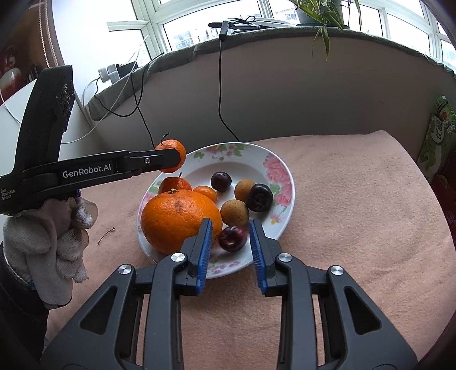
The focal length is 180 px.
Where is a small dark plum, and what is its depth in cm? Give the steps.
Pixel: (260, 198)
Edges: (255, 212), (265, 185)
Apparent size = √((265 − 255)² + (212 − 185)²) = 29 px
Real size ≈ 2.7 cm
Distance from the camera = focal length × real size ÷ apparent size = 180 × 2.7 ÷ 29 = 16.8 cm
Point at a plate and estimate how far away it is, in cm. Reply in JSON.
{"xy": [241, 159], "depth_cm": 22.4}
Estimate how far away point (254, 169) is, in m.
0.209
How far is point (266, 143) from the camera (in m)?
0.277
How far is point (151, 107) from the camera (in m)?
0.398
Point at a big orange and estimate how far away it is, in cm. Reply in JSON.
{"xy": [171, 217], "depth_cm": 12.2}
